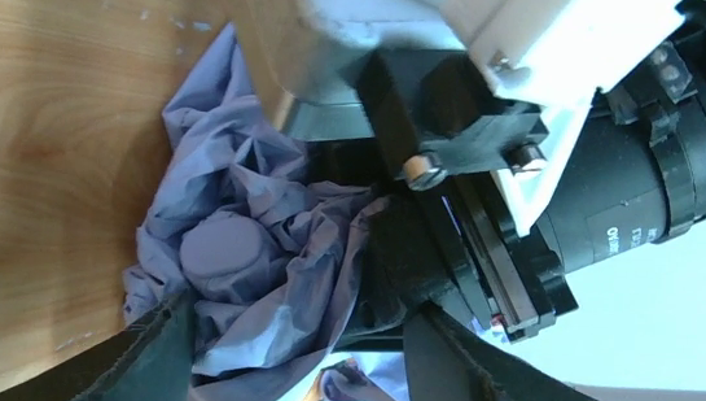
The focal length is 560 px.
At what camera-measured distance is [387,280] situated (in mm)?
126

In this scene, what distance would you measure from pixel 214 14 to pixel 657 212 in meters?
0.14

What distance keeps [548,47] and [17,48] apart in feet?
0.36

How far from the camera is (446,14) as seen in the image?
0.227ft

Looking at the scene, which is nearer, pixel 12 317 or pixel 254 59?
pixel 254 59

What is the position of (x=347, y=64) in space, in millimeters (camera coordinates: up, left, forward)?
(18, 1, 75)

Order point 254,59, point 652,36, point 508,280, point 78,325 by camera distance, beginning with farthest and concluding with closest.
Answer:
point 78,325
point 508,280
point 254,59
point 652,36

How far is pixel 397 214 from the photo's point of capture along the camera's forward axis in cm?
12.8

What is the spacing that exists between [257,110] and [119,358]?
8.5 cm

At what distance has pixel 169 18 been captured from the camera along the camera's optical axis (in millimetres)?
161

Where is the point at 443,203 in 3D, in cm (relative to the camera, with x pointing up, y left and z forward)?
(-0.1, -2.0, 12.7)

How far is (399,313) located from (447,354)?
0.086 ft

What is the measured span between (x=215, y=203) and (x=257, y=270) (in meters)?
0.03

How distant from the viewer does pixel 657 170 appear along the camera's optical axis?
5.63 inches

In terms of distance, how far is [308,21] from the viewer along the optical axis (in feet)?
0.24

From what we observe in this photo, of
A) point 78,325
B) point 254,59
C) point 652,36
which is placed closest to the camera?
point 652,36

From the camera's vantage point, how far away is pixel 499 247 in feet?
0.41

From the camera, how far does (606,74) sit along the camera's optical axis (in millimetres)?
70

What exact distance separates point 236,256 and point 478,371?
7.1cm

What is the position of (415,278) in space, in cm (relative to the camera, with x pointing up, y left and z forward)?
(-1.7, -1.3, 12.2)

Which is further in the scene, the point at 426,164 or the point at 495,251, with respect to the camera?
the point at 495,251

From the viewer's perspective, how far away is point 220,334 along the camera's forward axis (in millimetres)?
140

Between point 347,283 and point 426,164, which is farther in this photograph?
point 347,283
